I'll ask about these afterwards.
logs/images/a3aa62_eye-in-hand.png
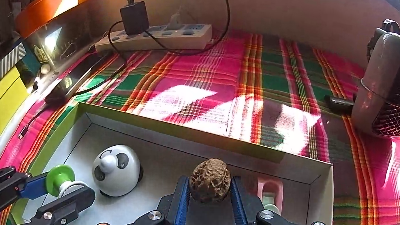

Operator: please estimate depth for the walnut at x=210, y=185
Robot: around 4.0 inches
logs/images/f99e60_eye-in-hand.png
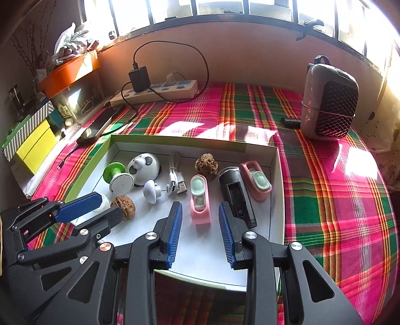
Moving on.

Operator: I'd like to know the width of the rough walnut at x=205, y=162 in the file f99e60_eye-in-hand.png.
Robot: around 1.0 inches
